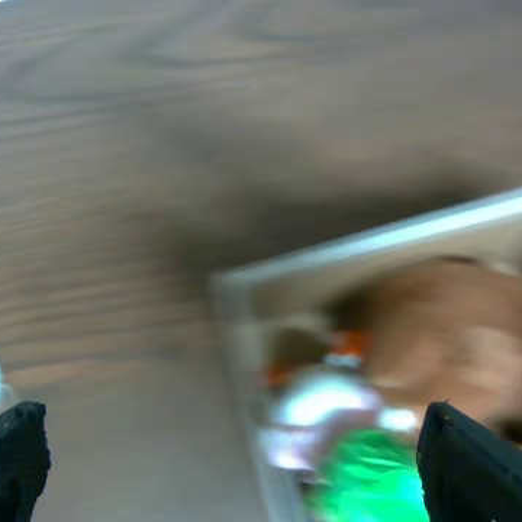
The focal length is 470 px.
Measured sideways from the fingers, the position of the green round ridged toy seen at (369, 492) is 57mm to the right.
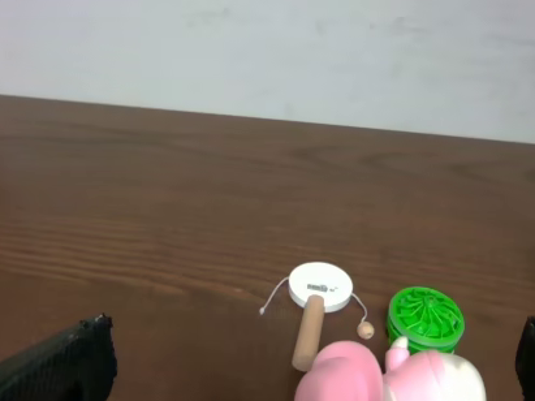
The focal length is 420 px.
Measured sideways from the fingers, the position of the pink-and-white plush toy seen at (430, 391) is 64mm to the right.
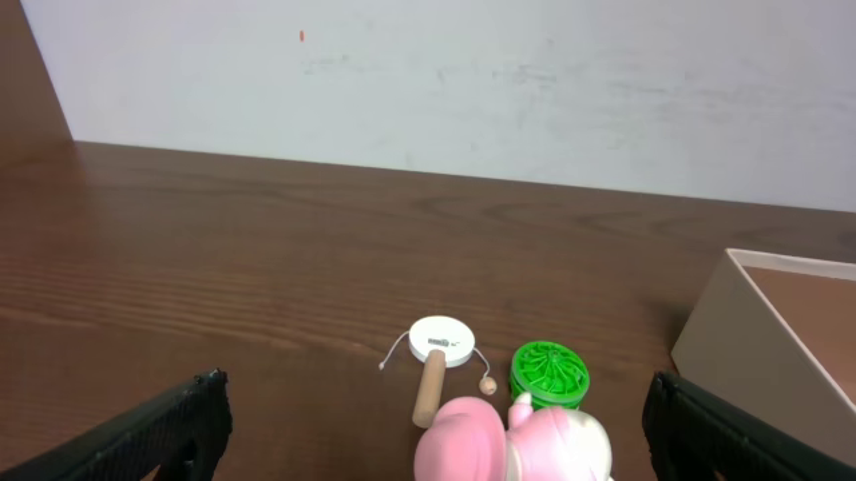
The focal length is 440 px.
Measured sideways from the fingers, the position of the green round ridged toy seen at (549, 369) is 79mm to the right.
